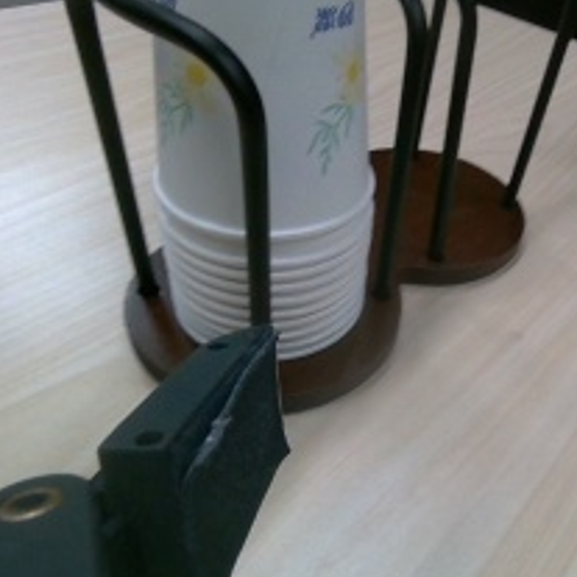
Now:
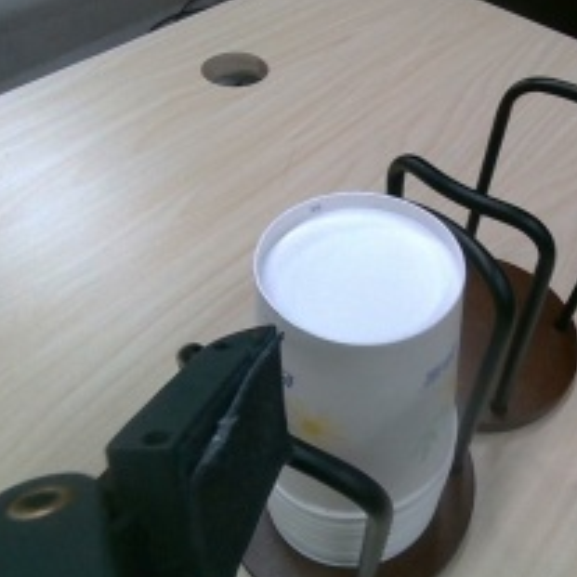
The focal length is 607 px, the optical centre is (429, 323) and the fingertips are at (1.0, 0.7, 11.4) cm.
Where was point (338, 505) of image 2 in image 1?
[218, 213]
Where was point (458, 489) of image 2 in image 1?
[382, 313]
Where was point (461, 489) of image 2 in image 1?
[385, 313]
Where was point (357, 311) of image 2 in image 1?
out of view
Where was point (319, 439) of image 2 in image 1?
[201, 92]
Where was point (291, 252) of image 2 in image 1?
out of view
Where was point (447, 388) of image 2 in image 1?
[347, 64]
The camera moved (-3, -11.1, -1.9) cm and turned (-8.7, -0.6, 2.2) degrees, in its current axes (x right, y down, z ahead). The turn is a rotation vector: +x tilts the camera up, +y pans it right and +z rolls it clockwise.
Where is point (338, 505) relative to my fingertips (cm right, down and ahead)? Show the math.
Same point in image 1: (218, 213)
Lens distortion: small
With the camera's turn undone = (218, 213) rotated by (8.7, 0.6, -2.2) degrees = (211, 123)
Parallax in y = 123 - 505 = -382 px
Pixels from centre = 123 - 323 = -200 px
Depth = (focal length * move down - pixels from centre * move ahead) / parallax = (607 * (-11.1) - (-200) * (-1.9)) / (-382) = (-6737.7 - 380) / (-382) = -7117.7 / (-382) = 18.6 cm
Right of the camera = (x - centre x) * depth / focal length = (338 - 429) * 18.6 / 607 = -2.8 cm
Down from the camera = (y - centre y) * depth / focal length = (505 - 323) * 18.6 / 607 = 5.6 cm
From the fingertips = (right, down, depth) - fingertips = (-2.8, 5.6, 18.6) - (1.0, 0.7, 11.4) = (-3.8, 4.9, 7.2) cm
Would the fingertips close on that exact spot? no
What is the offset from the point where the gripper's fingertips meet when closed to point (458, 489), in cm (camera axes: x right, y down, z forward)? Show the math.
Same point in image 1: (382, 313)
Lens distortion: small
With the camera's turn undone = (382, 313) rotated by (8.7, 0.6, -2.2) degrees = (386, 222)
Parallax in y = 222 - 489 = -267 px
Pixels from centre = 222 - 323 = -101 px
Depth = (focal length * move down - pixels from centre * move ahead) / parallax = (607 * (-11.1) - (-101) * (-1.9)) / (-267) = (-6737.7 - 191.9) / (-267) = -6929.6 / (-267) = 26.0 cm
Right of the camera = (x - centre x) * depth / focal length = (458 - 429) * 26.0 / 607 = 1.2 cm
Down from the camera = (y - centre y) * depth / focal length = (489 - 323) * 26.0 / 607 = 7.1 cm
From the fingertips = (right, down, depth) - fingertips = (1.2, 7.1, 26.0) - (1.0, 0.7, 11.4) = (0.2, 6.4, 14.6) cm
Would the fingertips close on that exact spot? no
